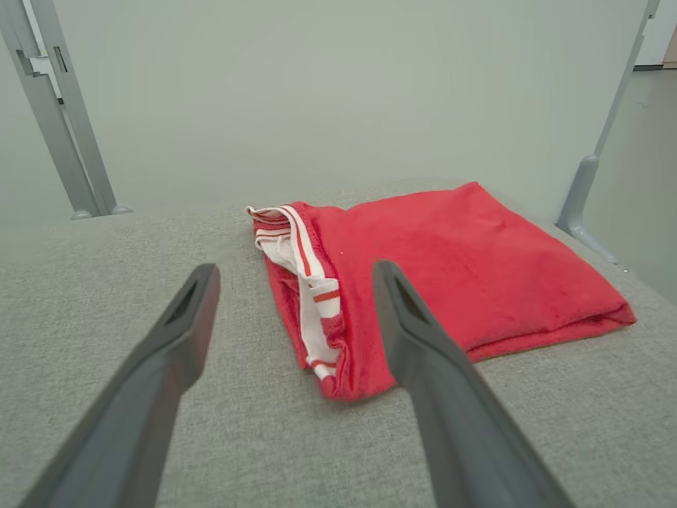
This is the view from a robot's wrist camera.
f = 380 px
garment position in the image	(452, 275)
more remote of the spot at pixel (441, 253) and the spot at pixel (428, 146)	spot at pixel (428, 146)
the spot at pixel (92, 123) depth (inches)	22
